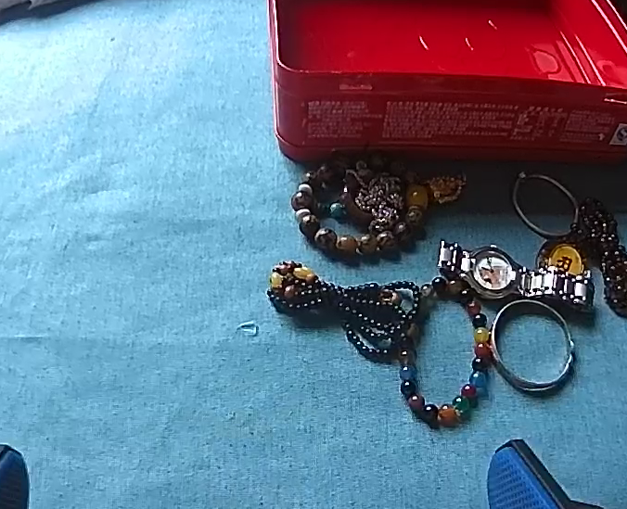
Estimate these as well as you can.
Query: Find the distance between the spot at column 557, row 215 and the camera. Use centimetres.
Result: About 32.4 centimetres
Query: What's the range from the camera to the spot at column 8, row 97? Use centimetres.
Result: About 37.2 centimetres
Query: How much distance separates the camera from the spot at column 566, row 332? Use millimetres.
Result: About 278 millimetres
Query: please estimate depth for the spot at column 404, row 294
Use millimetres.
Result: About 290 millimetres
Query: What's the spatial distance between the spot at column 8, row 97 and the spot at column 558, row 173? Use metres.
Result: About 0.392 metres
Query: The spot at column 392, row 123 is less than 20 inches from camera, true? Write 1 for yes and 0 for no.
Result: 1
